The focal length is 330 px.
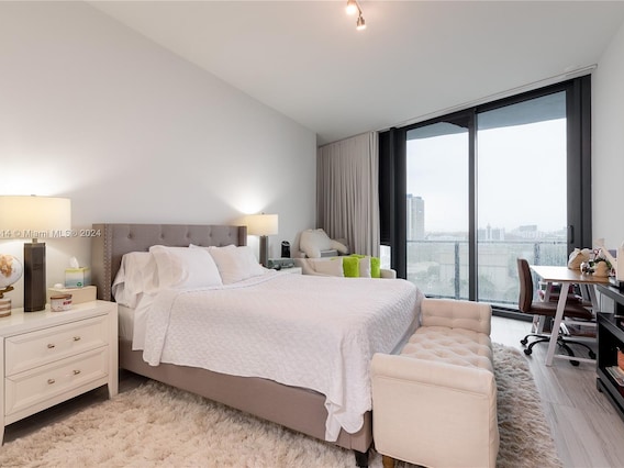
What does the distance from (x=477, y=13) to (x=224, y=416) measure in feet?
11.3

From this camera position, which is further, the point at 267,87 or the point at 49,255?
the point at 267,87

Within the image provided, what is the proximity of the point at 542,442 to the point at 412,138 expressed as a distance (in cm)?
439

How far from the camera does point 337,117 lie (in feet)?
15.9

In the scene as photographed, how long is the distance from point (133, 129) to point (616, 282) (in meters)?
3.84

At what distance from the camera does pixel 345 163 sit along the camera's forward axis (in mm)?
5828

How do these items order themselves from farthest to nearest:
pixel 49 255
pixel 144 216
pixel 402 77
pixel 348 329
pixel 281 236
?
pixel 281 236, pixel 402 77, pixel 144 216, pixel 49 255, pixel 348 329

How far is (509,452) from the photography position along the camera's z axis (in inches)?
65.0

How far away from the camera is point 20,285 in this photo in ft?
7.18

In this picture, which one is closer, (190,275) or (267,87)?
(190,275)

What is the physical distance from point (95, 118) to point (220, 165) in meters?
1.34

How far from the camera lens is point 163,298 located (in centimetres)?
225

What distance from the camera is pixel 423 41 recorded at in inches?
115

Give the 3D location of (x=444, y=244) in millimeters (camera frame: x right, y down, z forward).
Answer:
(1998, 158, 4914)

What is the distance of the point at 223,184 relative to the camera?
3.78 m

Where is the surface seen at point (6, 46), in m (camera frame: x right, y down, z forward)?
(-1.99, -1.22, 2.12)

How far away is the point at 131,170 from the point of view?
9.29 feet

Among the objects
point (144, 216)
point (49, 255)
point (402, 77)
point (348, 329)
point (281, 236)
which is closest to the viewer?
point (348, 329)

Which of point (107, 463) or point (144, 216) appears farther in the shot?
point (144, 216)

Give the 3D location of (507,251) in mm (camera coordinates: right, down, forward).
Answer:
(2601, 227, 4344)

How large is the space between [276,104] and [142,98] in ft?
6.28

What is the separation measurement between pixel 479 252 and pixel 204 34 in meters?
4.17

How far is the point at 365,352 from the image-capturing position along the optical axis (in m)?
1.58
